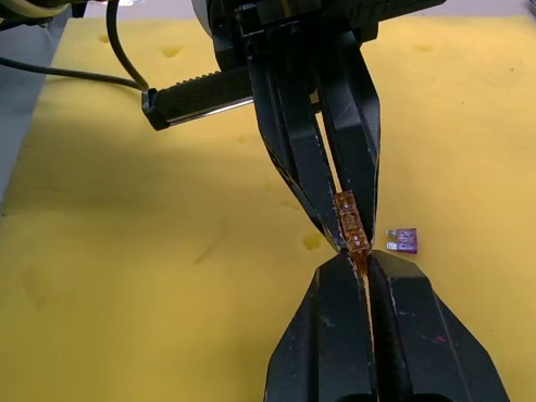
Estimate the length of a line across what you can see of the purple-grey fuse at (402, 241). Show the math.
Physical size: about 1.8 cm
Edges: (387, 241), (416, 241)
Apparent size = 416 - 387 = 29 px
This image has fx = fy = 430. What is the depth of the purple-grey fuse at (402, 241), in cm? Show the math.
Distance = focal length * physical size / apparent size = 430 * 1.8 / 29 = 26.7 cm
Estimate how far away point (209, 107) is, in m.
0.158
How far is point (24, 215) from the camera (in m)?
0.243
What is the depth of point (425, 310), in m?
0.072
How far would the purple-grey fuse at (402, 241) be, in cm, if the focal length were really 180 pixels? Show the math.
Distance = focal length * physical size / apparent size = 180 * 1.8 / 29 = 11.2 cm
